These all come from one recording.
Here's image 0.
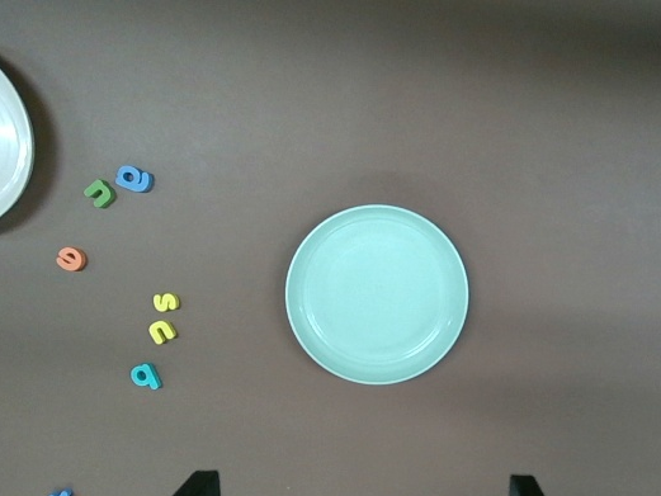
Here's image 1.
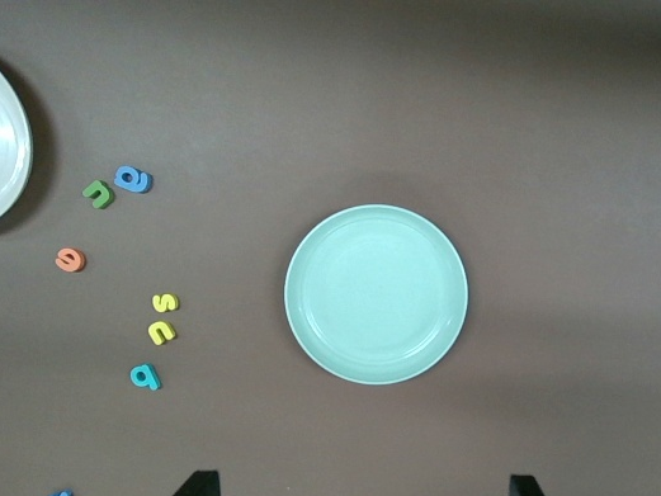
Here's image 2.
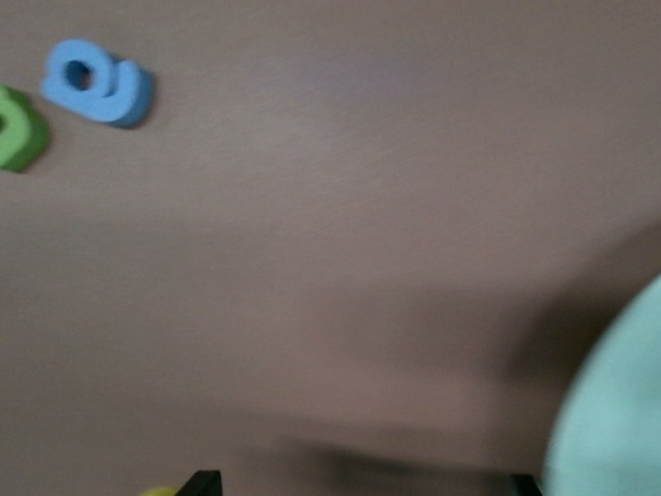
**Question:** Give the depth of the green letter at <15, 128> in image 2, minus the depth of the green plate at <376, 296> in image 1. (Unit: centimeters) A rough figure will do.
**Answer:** -38 centimeters

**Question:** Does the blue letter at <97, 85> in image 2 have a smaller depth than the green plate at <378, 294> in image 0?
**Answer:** Yes

